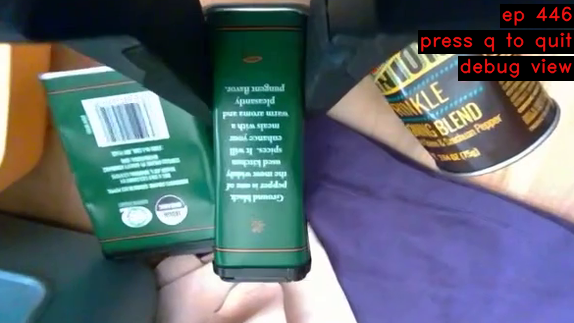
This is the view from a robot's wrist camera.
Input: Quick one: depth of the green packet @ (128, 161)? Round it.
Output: 13 cm
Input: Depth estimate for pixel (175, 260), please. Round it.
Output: 17 cm
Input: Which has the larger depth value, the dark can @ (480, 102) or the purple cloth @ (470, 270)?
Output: the purple cloth
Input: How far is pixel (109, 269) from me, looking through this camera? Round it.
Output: 14 cm
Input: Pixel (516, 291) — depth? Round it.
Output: 17 cm
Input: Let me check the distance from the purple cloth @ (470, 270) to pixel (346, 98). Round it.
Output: 12 cm
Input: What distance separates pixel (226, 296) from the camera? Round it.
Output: 17 cm
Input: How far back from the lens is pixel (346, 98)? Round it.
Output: 15 cm
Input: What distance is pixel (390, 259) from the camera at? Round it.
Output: 17 cm
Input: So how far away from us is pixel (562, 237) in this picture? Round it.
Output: 16 cm
